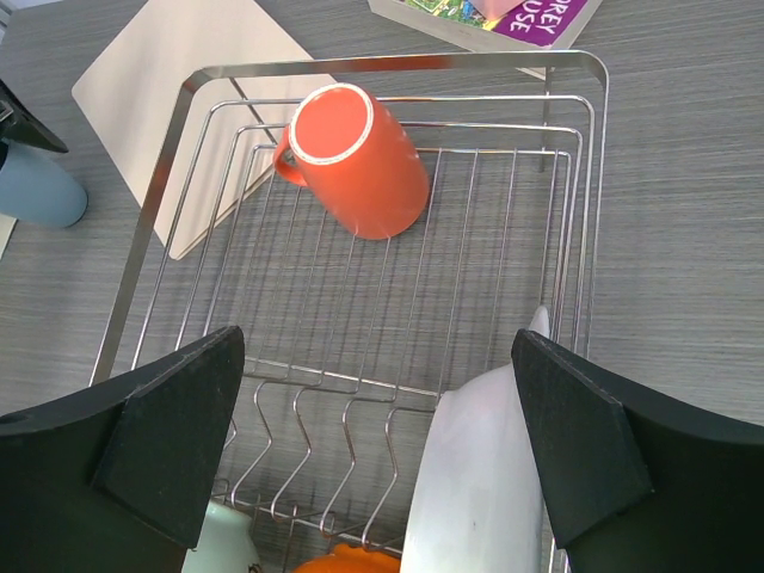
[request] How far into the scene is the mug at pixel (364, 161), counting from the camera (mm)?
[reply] 287 mm.
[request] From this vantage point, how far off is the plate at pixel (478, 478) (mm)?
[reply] 163 mm.
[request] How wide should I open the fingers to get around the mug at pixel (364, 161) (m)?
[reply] 0.075 m.
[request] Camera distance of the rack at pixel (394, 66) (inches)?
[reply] 12.4 in.
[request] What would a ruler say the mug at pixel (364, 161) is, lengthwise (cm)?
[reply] 11.9 cm.
